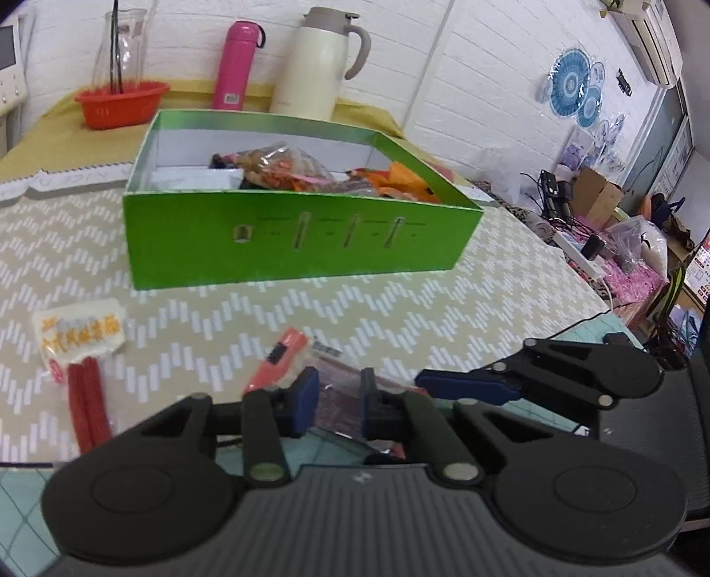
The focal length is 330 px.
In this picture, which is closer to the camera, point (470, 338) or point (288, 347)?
point (288, 347)

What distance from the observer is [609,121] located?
116.4 centimetres

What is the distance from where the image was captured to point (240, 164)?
0.859ft

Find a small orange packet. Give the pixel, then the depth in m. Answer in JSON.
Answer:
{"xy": [280, 360], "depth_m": 0.173}

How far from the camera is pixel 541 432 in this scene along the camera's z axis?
73 mm

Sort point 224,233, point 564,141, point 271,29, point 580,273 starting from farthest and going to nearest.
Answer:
point 564,141
point 580,273
point 271,29
point 224,233

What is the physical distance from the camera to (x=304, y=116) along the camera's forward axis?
568 mm

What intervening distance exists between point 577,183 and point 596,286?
2.885ft

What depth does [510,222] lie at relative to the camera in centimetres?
51.1

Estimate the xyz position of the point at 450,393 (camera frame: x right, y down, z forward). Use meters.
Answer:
(0.047, 0.055, 0.174)

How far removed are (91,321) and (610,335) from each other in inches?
19.43

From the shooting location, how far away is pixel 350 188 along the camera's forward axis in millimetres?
238

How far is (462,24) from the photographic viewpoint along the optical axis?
24.81 inches

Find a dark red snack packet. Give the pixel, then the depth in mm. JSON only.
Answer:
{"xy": [340, 415], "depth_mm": 145}

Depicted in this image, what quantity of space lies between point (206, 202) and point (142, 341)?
0.280 feet

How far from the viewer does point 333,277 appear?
248 mm

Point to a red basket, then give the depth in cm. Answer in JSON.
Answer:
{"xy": [120, 102], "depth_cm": 33.3}

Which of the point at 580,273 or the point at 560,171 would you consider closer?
the point at 580,273

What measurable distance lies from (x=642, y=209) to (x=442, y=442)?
3.06 metres

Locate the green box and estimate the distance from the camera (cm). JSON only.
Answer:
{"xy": [302, 249], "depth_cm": 21.7}

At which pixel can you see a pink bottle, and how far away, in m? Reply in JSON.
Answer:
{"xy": [235, 67], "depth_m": 0.469}

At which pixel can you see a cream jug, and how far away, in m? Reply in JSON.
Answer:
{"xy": [315, 62], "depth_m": 0.502}

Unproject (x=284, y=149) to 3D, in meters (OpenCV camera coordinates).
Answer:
(-0.070, -0.125, 0.258)
